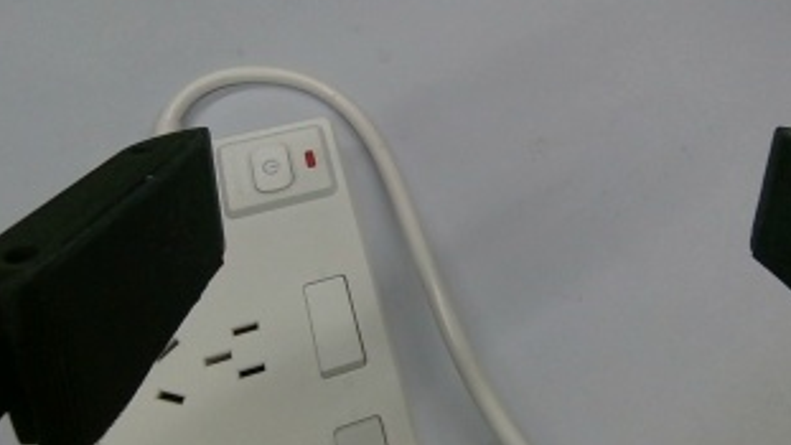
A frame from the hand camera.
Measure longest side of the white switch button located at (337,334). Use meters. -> approximately 0.029 m
